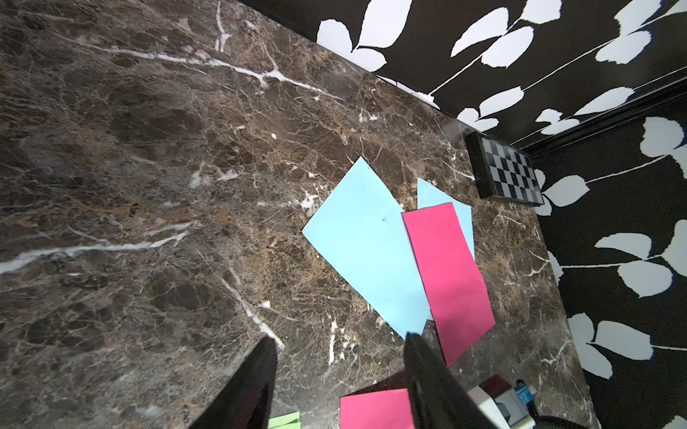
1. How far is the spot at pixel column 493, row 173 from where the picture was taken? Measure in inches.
20.5in
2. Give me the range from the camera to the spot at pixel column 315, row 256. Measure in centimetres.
27.0cm
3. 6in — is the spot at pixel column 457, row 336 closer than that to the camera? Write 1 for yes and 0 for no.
0
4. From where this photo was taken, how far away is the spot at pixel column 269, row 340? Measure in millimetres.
92mm
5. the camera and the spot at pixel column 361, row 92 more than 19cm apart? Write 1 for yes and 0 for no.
1
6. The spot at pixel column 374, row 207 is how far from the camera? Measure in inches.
13.4in
